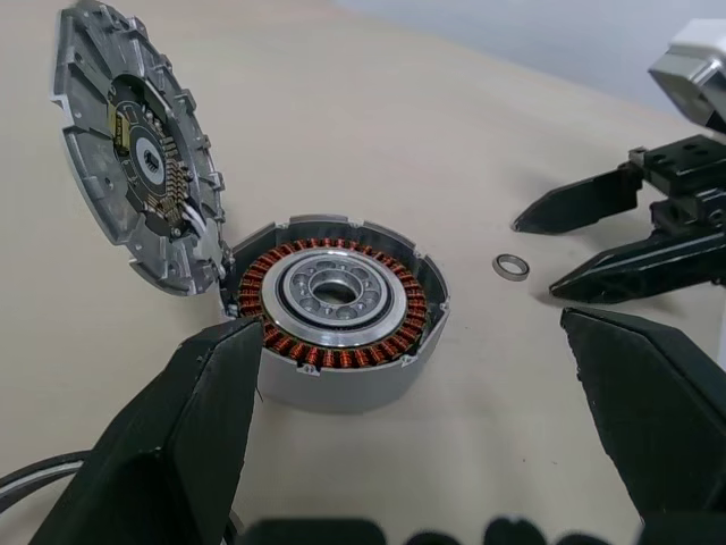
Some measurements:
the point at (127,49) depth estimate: 11.9 cm
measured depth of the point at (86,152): 9.1 cm
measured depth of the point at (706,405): 6.4 cm
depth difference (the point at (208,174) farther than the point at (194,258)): 2.3 cm
